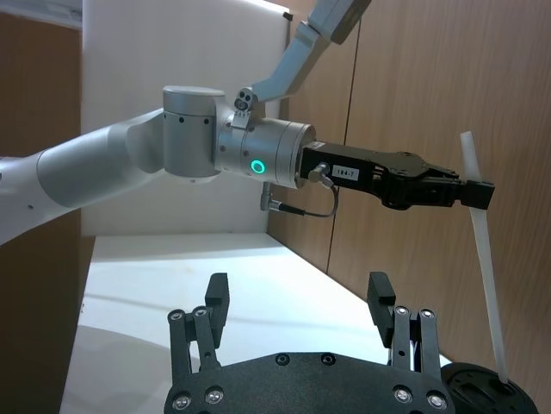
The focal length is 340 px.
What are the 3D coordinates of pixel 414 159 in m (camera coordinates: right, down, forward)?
(0.112, -0.039, 0.275)

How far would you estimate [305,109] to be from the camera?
0.92 meters

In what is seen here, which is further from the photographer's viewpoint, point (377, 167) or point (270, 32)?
point (270, 32)

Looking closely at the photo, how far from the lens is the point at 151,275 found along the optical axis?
71.3cm

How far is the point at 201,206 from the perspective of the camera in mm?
1038

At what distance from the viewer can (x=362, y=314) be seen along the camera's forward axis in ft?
2.06

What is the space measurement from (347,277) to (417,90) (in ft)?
1.31

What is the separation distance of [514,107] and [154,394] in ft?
1.85

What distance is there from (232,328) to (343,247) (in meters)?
0.32

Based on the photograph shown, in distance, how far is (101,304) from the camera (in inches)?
22.56

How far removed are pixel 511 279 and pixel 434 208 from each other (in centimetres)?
15.0

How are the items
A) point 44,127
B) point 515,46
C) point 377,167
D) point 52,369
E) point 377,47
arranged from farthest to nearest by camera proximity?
1. point 52,369
2. point 44,127
3. point 377,47
4. point 515,46
5. point 377,167

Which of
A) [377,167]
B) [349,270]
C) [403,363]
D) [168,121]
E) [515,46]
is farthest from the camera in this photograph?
[349,270]

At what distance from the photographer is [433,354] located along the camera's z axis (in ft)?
0.41

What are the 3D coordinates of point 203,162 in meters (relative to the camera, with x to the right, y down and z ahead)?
(-0.069, -0.042, 0.319)

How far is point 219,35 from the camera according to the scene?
0.95 meters

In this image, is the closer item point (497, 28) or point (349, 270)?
point (497, 28)

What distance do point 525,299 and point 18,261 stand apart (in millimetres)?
1015

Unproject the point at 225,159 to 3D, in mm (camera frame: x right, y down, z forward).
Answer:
(-47, -42, 303)

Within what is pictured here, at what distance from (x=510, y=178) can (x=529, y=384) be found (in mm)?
253

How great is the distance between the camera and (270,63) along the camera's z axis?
1026mm

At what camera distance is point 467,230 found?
1.582 ft

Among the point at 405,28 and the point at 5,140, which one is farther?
the point at 5,140
